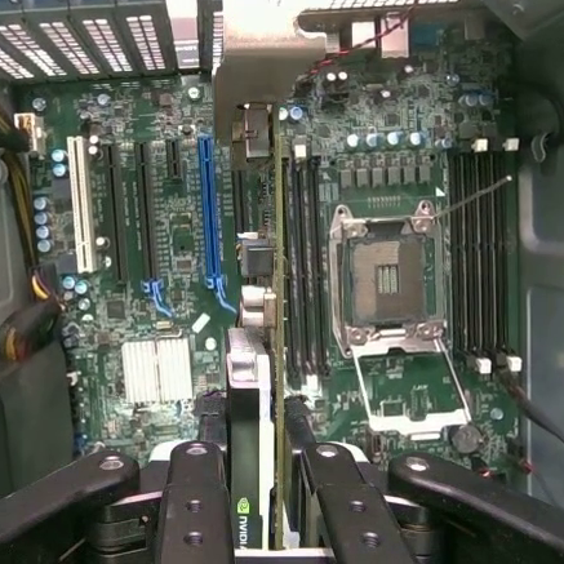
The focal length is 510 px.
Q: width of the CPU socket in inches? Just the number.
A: 3.0
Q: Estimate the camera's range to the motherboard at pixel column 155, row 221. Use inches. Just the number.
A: 13.1
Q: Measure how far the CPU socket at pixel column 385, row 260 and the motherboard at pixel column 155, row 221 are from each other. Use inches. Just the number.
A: 6.0
